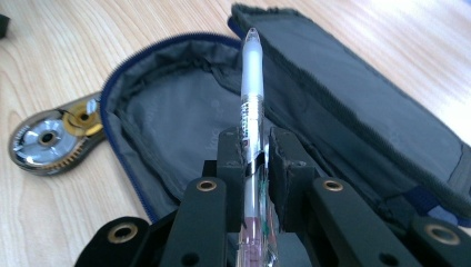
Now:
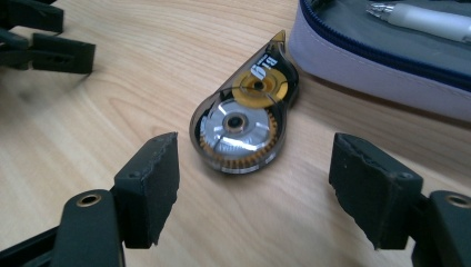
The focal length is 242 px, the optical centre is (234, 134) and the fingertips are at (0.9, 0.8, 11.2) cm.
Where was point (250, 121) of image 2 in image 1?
[60, 141]
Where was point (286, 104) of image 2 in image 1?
[91, 139]
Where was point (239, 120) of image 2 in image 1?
[50, 138]
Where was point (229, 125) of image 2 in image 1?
[42, 138]
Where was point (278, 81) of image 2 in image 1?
[95, 120]
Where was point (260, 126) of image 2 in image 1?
[64, 148]
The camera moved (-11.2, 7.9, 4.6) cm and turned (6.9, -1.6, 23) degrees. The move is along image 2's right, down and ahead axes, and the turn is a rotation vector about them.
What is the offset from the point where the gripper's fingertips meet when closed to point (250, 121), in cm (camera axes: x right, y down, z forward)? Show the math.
In image 1: (60, 141)
Lens distortion: small
Without the rotation = (60, 141) rotated by (-6.9, 1.6, -23) degrees = (88, 236)
Shift in x = 88 − 250 = -162 px
Pixels from centre = 88 − 234 = -146 px
Depth = (focal length × move right − pixels from centre × move ahead) ÷ shift = (242 × (-11.2) − (-146) × 4.6) ÷ (-162) = (-2710.4 − (-671.6)) ÷ (-162) = -2038.8 ÷ (-162) = 12.6 cm
Right of the camera = (x − centre x) × depth ÷ focal length = (250 − 234) × 12.6 ÷ 242 = 0.8 cm
Down from the camera = (y − centre y) × depth ÷ focal length = (121 − 134) × 12.6 ÷ 242 = -0.7 cm
From the fingertips = (right, down, depth) − fingertips = (0.8, -0.7, 12.6) − (0.9, 0.8, 11.2) = (-0.1, -1.5, 1.4) cm
Would the fingertips close on that exact spot? no
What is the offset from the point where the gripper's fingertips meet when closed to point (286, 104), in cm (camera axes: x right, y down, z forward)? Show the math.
In image 1: (91, 139)
Lens distortion: small
Without the rotation = (91, 139) rotated by (-6.9, 1.6, -23) degrees = (116, 222)
Shift in x = 116 − 286 = -170 px
Pixels from centre = 116 − 234 = -118 px
Depth = (focal length × move right − pixels from centre × move ahead) ÷ shift = (242 × (-11.2) − (-118) × 4.6) ÷ (-170) = (-2710.4 − (-542.8)) ÷ (-170) = -2167.6 ÷ (-170) = 12.8 cm
Right of the camera = (x − centre x) × depth ÷ focal length = (286 − 234) × 12.8 ÷ 242 = 2.8 cm
Down from the camera = (y − centre y) × depth ÷ focal length = (104 − 134) × 12.8 ÷ 242 = -1.6 cm
From the fingertips = (right, down, depth) − fingertips = (2.8, -1.6, 12.8) − (0.9, 0.8, 11.2) = (1.9, -2.4, 1.6) cm
Would the fingertips close on that exact spot? no
